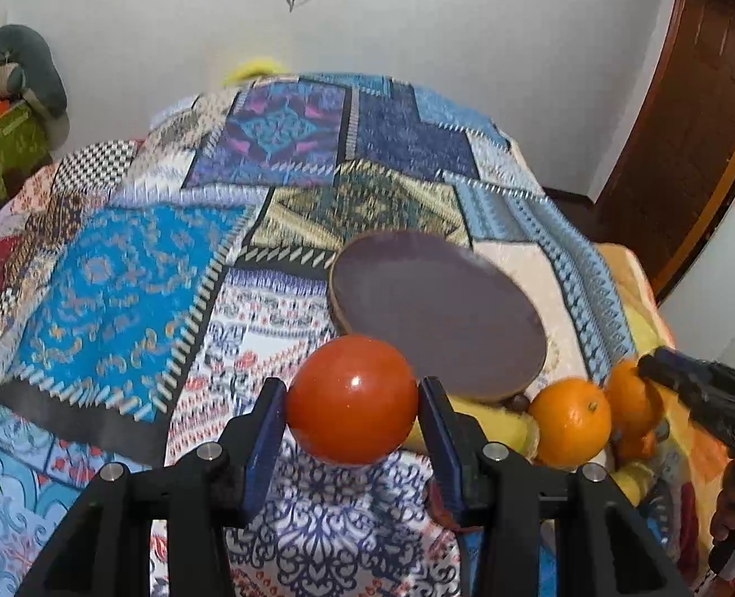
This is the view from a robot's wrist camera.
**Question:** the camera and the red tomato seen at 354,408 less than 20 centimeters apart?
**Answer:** Yep.

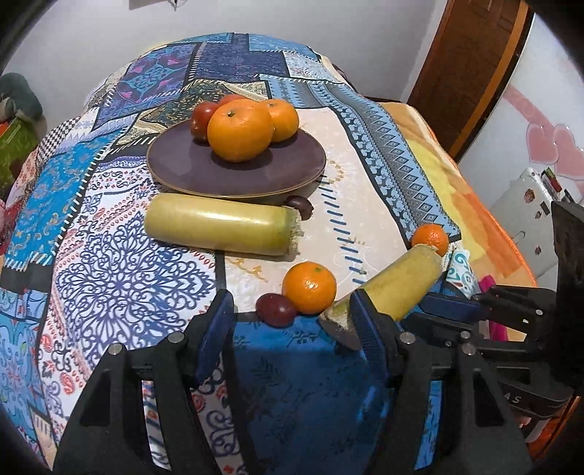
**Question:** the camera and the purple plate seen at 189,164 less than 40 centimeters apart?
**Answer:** Yep.

